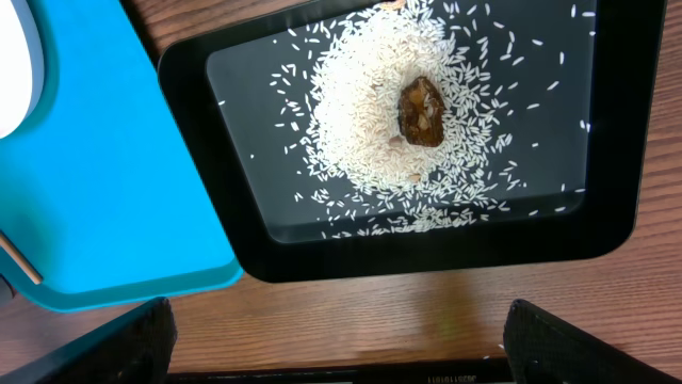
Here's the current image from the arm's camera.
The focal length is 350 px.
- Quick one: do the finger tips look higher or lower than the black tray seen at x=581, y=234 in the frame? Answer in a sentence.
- The finger tips are lower in the frame.
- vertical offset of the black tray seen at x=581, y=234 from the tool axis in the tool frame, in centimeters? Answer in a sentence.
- It's 5.6 centimeters down.
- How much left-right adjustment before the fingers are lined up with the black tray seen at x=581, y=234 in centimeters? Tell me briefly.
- Maybe 17.0 centimeters to the right.
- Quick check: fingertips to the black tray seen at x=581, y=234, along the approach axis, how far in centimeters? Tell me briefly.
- Roughly 13.6 centimeters ahead of the tips.
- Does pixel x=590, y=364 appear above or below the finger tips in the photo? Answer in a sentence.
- Pixel x=590, y=364 appears below the finger tips in the photo.
